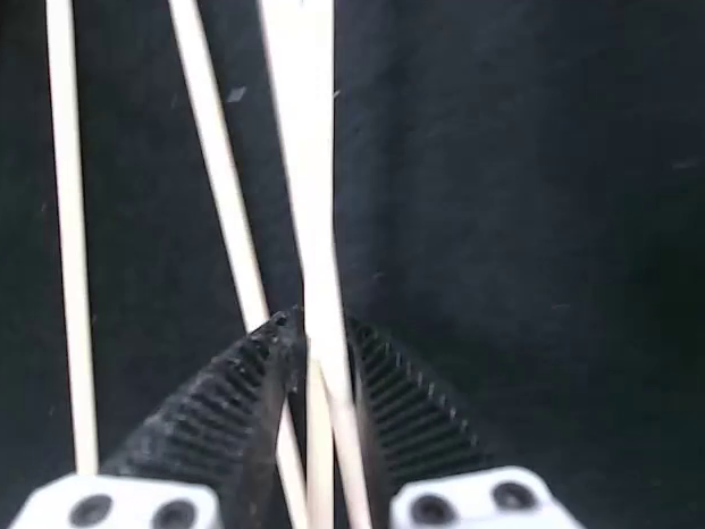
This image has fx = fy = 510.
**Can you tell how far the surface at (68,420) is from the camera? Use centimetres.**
15.5 centimetres

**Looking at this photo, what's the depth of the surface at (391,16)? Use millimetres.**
133 millimetres

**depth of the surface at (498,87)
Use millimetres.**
138 millimetres

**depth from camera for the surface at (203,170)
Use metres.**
0.142 metres

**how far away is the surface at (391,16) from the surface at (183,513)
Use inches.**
4.8 inches

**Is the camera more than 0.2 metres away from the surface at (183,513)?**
No

